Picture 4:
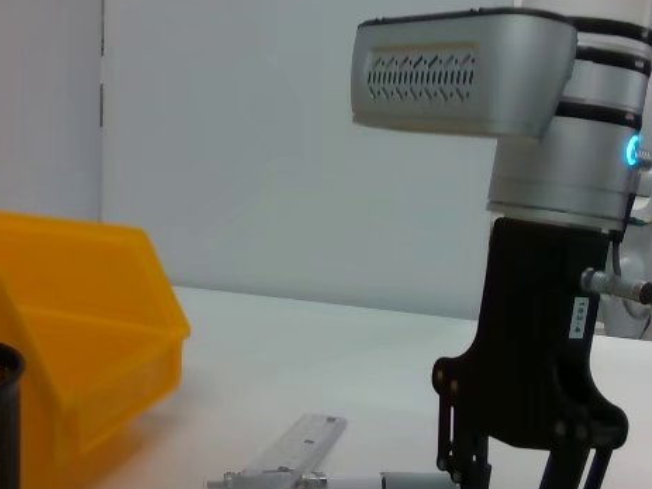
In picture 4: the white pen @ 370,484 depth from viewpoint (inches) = 18.0
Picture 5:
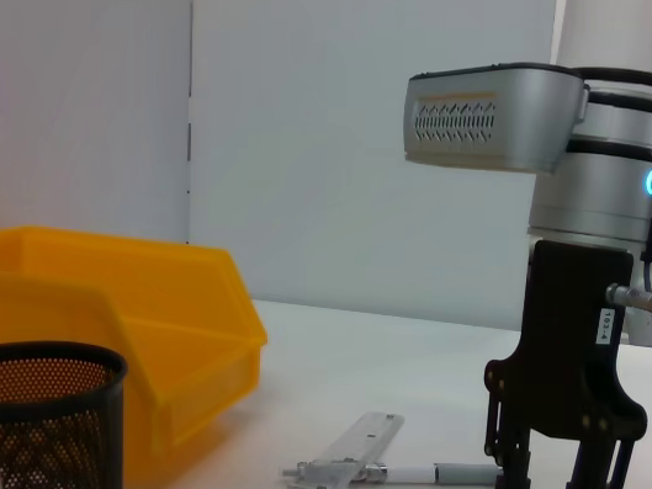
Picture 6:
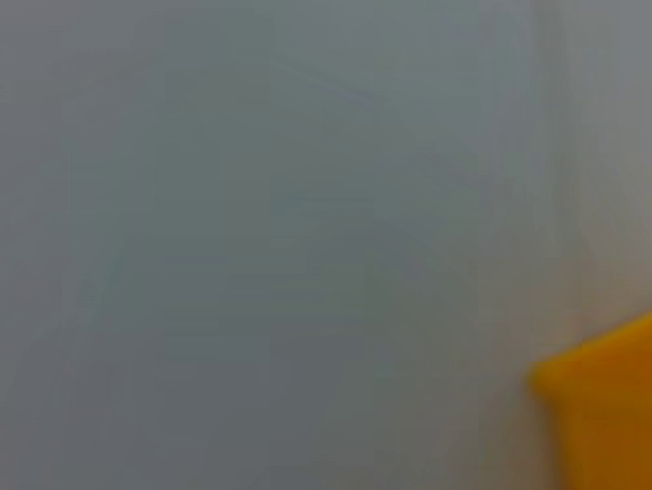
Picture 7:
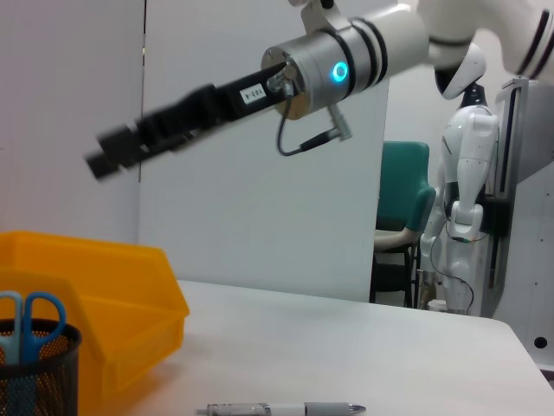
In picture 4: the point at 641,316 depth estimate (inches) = 74.6
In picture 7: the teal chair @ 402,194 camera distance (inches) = 70.8
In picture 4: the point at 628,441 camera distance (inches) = 22.1
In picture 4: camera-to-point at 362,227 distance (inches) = 33.0
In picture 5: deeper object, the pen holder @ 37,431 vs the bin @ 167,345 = bin
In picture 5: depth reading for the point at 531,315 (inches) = 13.3
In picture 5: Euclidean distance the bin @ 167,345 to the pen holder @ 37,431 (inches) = 9.8
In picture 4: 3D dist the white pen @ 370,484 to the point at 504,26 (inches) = 10.2
